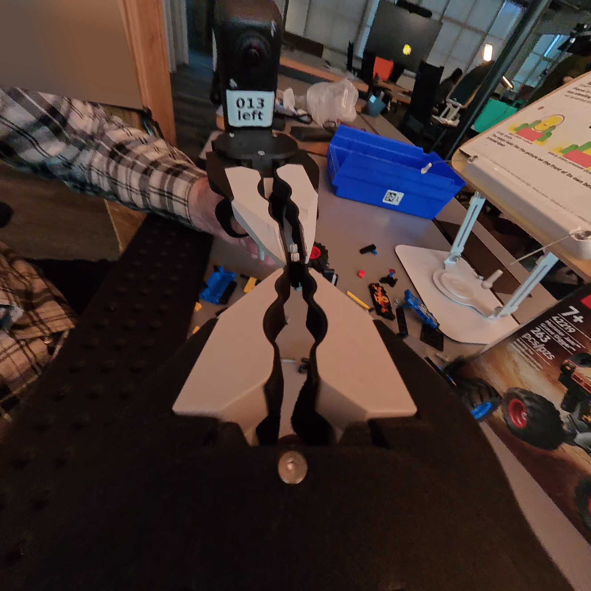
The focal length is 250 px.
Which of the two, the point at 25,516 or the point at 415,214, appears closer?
the point at 25,516

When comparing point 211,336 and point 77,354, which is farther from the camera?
point 77,354

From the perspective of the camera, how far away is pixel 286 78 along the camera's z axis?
4.847 feet

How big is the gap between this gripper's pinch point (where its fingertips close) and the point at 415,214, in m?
0.589

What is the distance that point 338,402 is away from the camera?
0.222 feet

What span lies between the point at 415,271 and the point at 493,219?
2.342 metres

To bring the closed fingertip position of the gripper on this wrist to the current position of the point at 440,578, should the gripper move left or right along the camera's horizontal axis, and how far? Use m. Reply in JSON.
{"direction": "right", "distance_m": 0.021}

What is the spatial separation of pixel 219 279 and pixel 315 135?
60.2 cm

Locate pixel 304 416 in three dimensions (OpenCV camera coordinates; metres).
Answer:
(0.009, 0.116, 0.238)

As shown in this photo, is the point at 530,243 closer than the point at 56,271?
No

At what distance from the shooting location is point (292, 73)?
159.9 centimetres

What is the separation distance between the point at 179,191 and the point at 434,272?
1.422ft

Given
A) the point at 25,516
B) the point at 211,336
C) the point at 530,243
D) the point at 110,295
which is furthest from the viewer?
the point at 530,243

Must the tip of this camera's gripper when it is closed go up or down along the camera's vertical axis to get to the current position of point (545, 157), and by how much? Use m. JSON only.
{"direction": "up", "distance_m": 0.162}

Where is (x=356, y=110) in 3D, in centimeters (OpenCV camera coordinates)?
(34.3, -103.4, 138.5)

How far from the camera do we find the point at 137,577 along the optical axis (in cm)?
3.7

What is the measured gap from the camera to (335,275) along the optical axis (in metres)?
0.340

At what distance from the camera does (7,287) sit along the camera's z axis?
0.220 m

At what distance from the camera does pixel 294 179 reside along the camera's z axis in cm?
19.1

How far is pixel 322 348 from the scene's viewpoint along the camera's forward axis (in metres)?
0.082

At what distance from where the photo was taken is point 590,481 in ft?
0.696

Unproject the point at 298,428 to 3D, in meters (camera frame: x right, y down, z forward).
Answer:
(0.003, 0.124, 0.231)

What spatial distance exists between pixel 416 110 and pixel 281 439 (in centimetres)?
300.0

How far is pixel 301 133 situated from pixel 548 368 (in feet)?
2.367

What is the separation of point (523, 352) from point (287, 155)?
0.936 feet

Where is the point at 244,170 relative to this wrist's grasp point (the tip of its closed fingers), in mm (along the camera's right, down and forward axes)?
(-40, -83, 42)

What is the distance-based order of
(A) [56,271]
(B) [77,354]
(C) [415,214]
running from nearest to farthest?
(B) [77,354] → (A) [56,271] → (C) [415,214]
